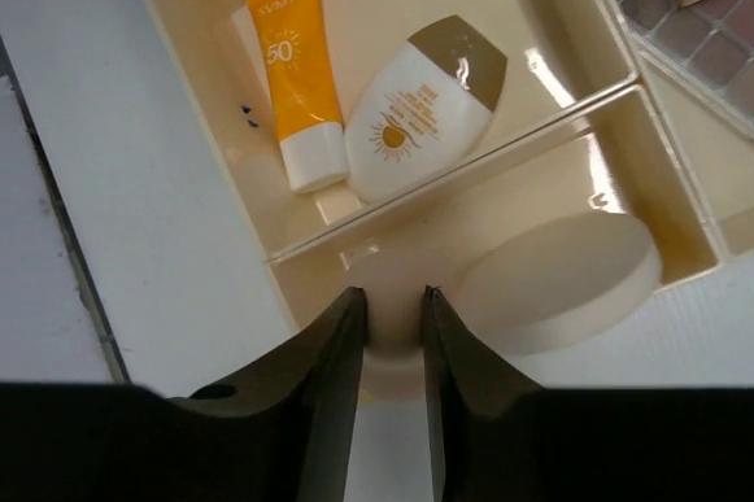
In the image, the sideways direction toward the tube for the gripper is left.
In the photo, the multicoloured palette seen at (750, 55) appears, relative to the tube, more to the right.
